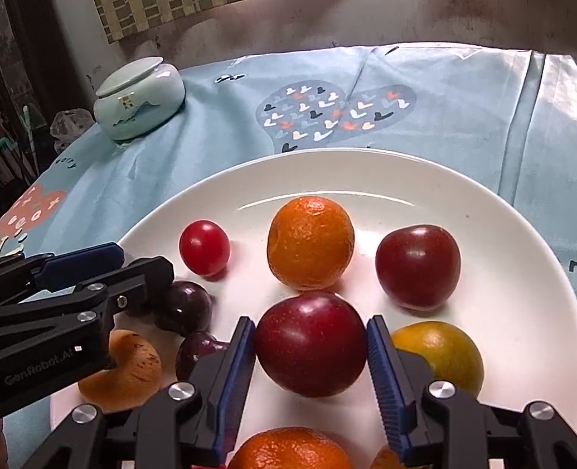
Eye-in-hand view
Which sits closer to the camera, the spot at column 125, row 338 or the spot at column 418, row 154, in this frame? The spot at column 125, row 338 is nearer the lens.
Judging from the image, how far is the spot at column 68, row 75 from the spot at column 342, row 165 (meters)? Roughly 1.621 metres.
Is it the spot at column 68, row 75 or the spot at column 342, row 165 that's closer to the camera? the spot at column 342, row 165
Depth order question: does the spot at column 185, row 305 come after the spot at column 61, row 227 going away from the camera? No
Estimate the camera's range to the spot at column 77, row 241. [meters] 0.283 metres or so.
